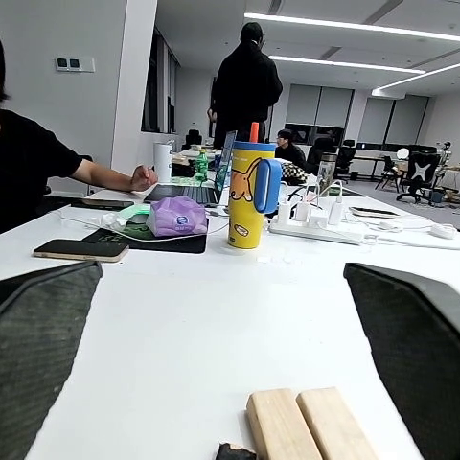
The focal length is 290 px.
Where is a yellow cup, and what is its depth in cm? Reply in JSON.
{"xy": [247, 153], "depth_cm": 54.8}
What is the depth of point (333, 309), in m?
0.40
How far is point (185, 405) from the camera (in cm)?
23.8
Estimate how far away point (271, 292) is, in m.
0.43
